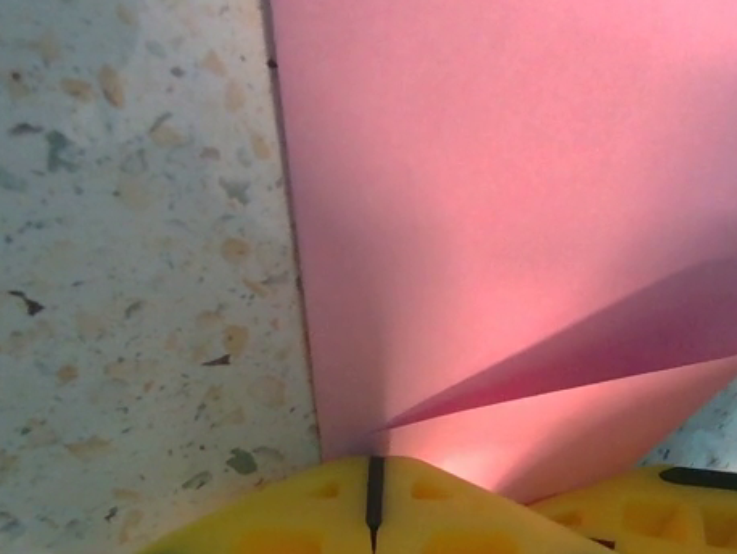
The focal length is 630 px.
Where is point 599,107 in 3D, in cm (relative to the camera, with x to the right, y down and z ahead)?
(3.2, -2.4, 8.7)

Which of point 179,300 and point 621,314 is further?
point 621,314

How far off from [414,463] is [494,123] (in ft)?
0.154

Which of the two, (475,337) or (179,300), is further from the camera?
(475,337)

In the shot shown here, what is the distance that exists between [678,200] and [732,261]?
0.088ft

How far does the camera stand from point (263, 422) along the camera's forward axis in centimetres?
8.0

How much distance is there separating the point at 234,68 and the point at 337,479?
0.053 metres

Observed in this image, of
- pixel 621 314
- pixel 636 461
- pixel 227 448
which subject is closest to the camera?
pixel 227 448

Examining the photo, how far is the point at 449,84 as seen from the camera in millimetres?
73

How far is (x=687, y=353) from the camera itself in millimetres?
126

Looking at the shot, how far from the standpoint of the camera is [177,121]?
0.060 meters

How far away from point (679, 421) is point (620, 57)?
0.276 feet

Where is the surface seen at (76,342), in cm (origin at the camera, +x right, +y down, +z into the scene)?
(-3.0, 0.7, 6.4)

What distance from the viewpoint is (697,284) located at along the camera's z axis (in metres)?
0.117

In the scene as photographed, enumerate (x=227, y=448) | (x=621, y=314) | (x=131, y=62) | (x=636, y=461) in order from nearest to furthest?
(x=131, y=62), (x=227, y=448), (x=621, y=314), (x=636, y=461)

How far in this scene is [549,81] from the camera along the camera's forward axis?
0.263 ft

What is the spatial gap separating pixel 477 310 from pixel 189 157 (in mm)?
47

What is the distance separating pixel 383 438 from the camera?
9.2 centimetres

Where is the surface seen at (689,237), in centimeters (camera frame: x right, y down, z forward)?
(5.6, -0.7, 10.9)

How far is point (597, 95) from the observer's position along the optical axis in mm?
86

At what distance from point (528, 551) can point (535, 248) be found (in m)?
0.042

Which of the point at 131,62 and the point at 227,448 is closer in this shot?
the point at 131,62

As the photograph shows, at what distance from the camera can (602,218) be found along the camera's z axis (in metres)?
0.096
